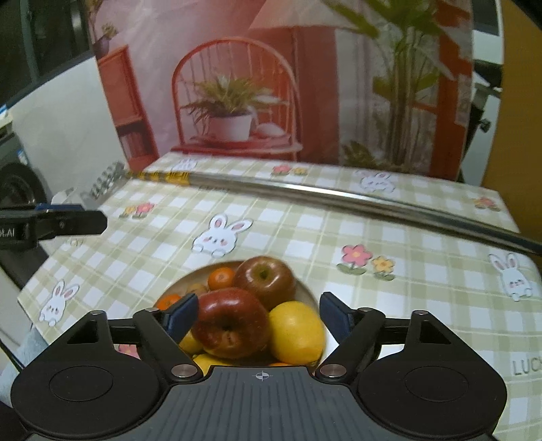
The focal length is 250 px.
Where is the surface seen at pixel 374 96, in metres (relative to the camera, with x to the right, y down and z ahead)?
(0.309, -0.377, 0.553)

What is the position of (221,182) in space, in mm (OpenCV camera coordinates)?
(-75, -109, 493)

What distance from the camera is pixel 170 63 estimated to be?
635mm

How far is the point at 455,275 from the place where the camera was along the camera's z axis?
0.270 meters

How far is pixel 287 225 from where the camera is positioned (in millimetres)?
400

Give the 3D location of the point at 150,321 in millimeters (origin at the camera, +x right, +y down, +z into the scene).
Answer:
(-40, 31, 84)

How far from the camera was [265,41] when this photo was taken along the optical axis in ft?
1.757

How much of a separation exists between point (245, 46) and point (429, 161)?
0.620 meters

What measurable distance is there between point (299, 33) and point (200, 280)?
636 millimetres

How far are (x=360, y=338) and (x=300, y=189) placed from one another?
1.225ft

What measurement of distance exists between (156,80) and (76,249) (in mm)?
610

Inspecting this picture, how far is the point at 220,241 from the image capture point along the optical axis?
390 millimetres

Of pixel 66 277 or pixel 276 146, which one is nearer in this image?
pixel 66 277

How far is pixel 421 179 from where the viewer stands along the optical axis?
0.464m

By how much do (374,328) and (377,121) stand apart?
691 mm

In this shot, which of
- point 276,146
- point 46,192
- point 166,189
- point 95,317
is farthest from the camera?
point 46,192

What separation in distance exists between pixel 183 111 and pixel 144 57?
0.255 meters

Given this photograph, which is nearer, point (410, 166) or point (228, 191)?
point (228, 191)

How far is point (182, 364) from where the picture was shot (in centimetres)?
6.1

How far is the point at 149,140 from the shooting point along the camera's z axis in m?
0.866

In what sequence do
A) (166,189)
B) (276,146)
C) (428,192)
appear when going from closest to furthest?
(428,192) → (166,189) → (276,146)

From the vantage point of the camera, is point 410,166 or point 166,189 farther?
point 410,166

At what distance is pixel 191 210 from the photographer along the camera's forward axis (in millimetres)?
466
